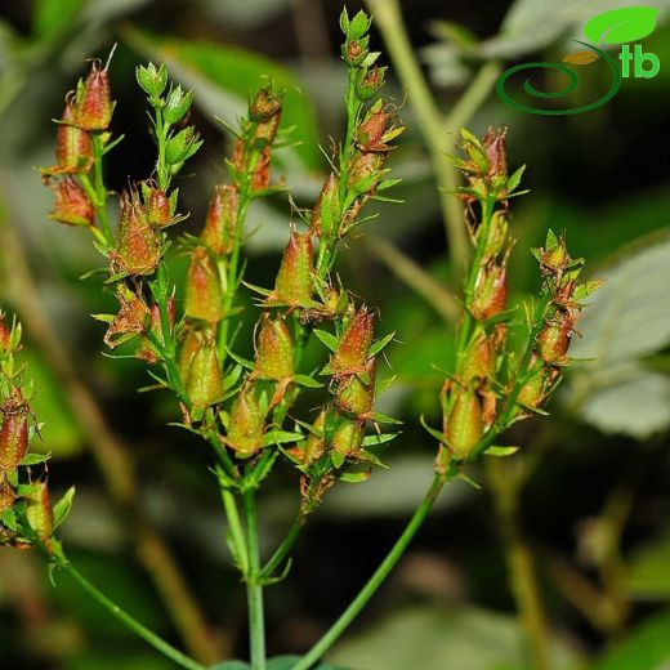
the flower cluster at (488,315) length (centimetres) ... 3
the reddish seed capsule at (135,239) camera depth (centimetres) ... 18
